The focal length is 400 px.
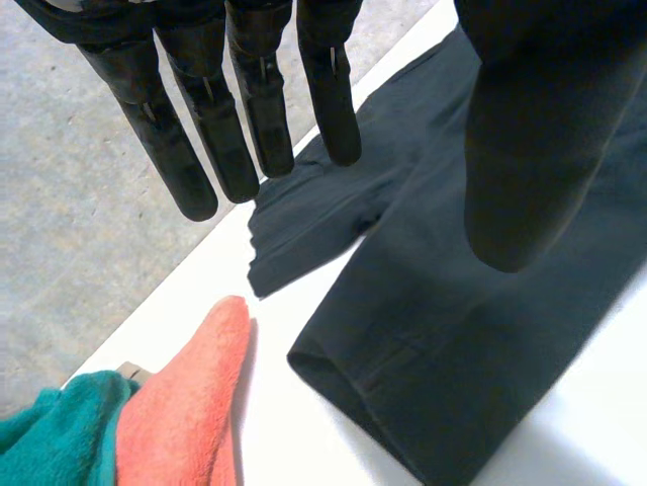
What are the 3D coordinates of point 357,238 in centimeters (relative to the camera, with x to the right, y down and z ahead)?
(2.9, -0.7, 35.5)

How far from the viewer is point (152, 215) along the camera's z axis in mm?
637

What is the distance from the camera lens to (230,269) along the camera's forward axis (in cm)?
49.8

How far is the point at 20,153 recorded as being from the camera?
543 millimetres

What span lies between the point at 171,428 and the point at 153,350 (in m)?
0.252

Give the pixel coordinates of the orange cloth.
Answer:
(191, 406)

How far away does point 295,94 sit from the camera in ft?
2.330

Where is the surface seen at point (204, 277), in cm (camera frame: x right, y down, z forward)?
(-16.4, 4.3, 54.3)

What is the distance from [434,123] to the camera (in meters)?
0.416

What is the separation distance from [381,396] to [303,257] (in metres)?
0.188

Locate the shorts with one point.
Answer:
(455,334)

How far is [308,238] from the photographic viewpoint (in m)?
0.395

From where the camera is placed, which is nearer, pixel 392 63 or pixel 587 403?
pixel 587 403

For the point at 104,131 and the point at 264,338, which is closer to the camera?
the point at 264,338

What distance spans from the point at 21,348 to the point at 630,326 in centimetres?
73.0

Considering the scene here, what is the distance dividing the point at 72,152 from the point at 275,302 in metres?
0.423

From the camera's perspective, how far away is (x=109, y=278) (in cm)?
62.7

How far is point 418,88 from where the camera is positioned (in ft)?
1.687

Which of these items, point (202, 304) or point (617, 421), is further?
point (202, 304)
